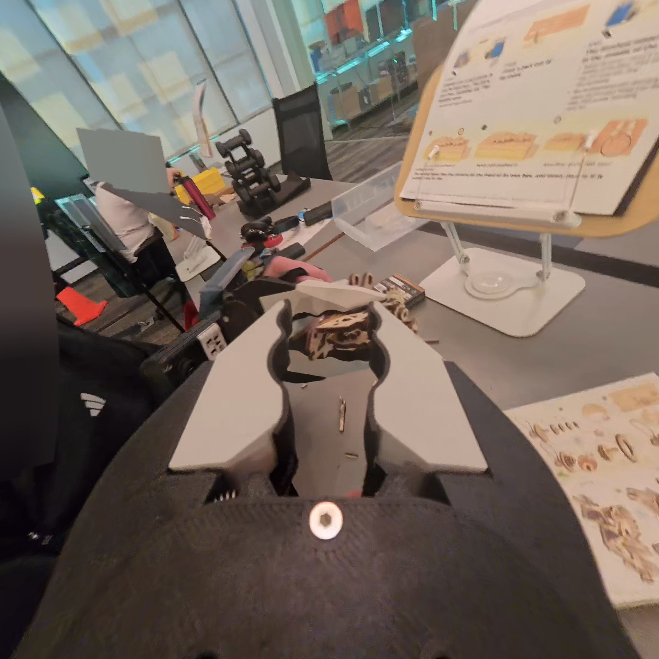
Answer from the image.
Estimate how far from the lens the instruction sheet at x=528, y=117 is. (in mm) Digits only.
346
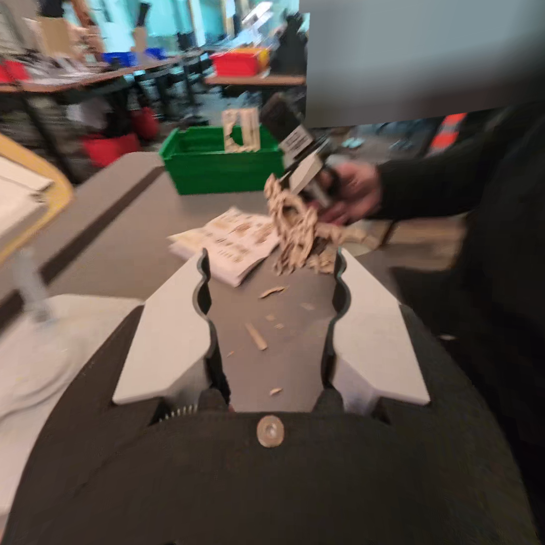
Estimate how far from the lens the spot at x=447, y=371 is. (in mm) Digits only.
65
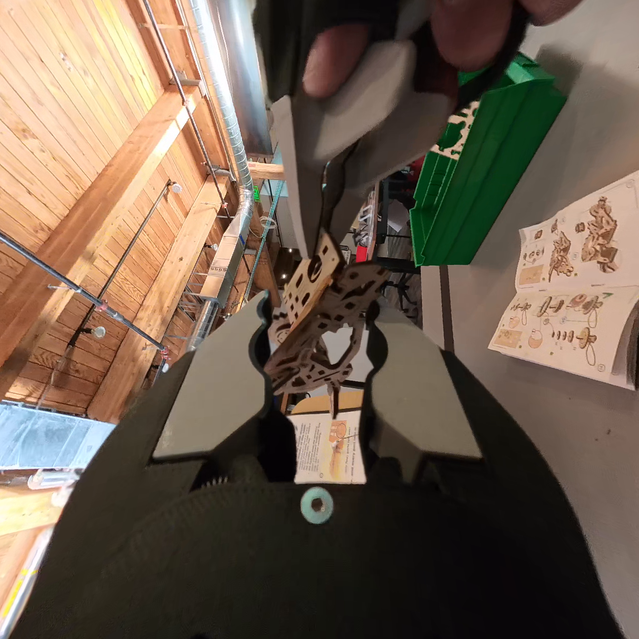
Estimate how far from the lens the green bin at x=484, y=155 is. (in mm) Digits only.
373
